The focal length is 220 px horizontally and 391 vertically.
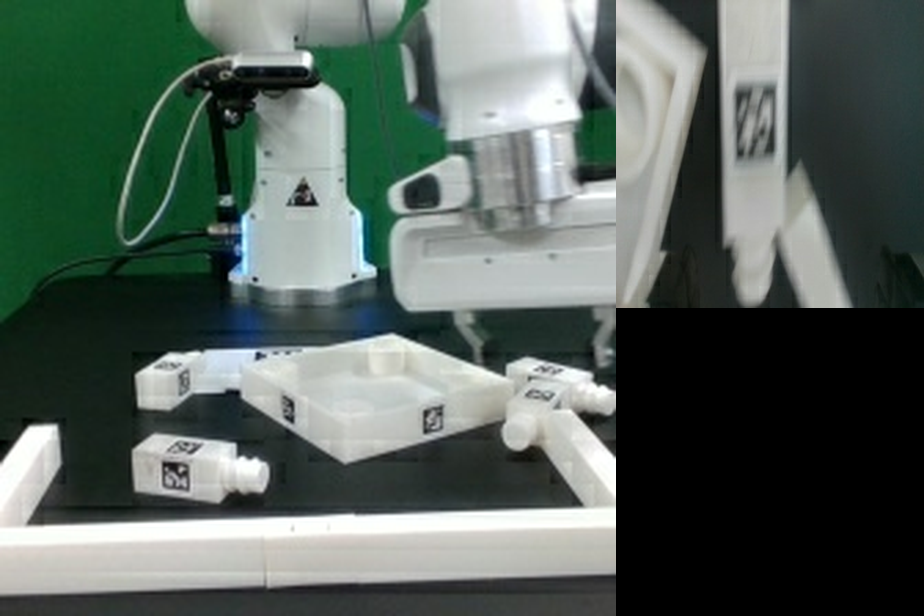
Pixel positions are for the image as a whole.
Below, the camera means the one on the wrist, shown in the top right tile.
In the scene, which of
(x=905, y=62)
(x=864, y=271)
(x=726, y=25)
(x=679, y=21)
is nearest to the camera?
(x=726, y=25)

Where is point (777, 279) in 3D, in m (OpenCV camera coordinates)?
(0.004, 0.051, 0.152)

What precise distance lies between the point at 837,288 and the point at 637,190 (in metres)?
0.120

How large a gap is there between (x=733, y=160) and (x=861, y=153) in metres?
0.088

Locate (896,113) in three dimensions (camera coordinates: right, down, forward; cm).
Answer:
(8.2, -1.4, 14.4)

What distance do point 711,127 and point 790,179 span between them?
52 millimetres

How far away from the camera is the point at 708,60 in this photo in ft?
0.401

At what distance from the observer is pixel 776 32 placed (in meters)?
0.098

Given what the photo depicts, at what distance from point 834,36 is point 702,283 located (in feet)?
0.401

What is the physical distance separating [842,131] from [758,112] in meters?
0.065

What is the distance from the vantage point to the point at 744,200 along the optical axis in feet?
0.356

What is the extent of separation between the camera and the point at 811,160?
5.56 inches

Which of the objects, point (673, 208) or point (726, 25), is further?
point (673, 208)

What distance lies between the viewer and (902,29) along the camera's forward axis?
13.5 centimetres

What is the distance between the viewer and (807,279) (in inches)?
4.86

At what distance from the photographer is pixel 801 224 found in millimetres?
119

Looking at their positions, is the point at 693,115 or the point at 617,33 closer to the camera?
the point at 617,33

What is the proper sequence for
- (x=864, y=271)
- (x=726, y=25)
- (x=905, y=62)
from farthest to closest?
(x=864, y=271)
(x=905, y=62)
(x=726, y=25)

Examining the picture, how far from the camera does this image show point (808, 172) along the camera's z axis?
5.60 inches

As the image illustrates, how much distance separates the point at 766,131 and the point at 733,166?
0.019 m

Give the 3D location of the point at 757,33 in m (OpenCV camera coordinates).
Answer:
(-0.007, -0.030, 0.097)

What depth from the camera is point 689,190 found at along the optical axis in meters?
0.133

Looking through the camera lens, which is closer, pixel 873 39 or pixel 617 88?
pixel 617 88
